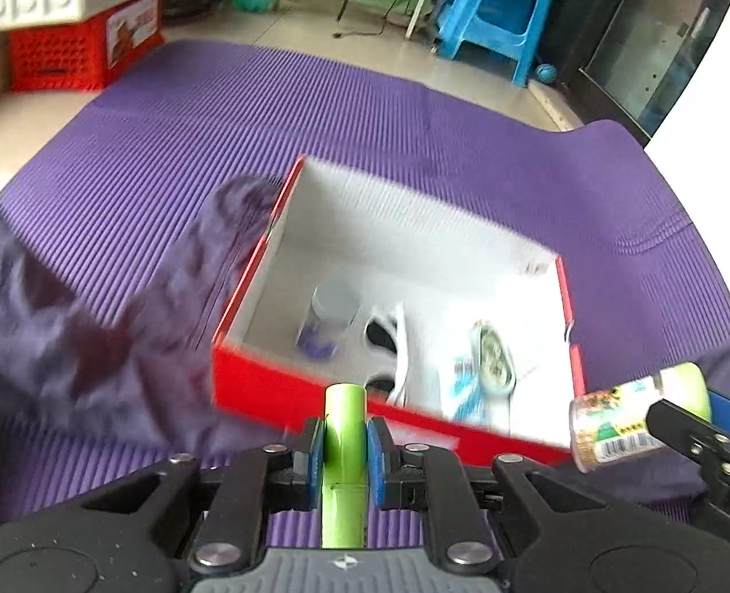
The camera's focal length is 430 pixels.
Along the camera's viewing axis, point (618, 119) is 40.9 inches out.
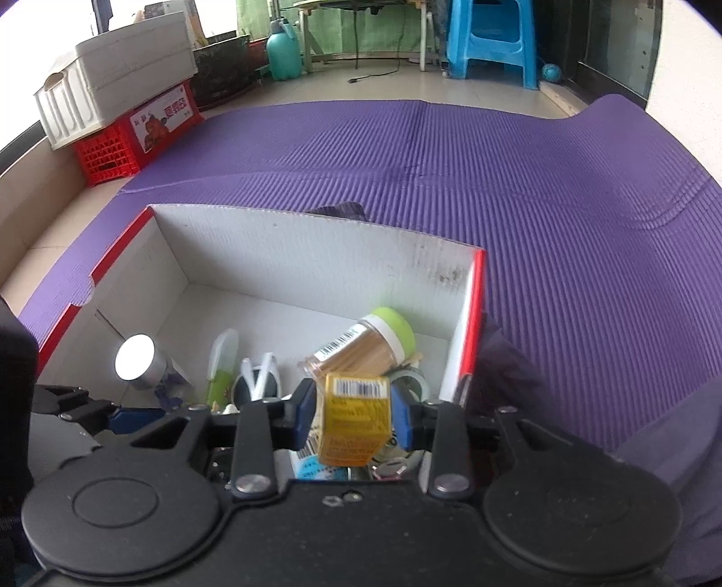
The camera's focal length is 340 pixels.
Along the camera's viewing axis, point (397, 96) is 31.6 inches out.
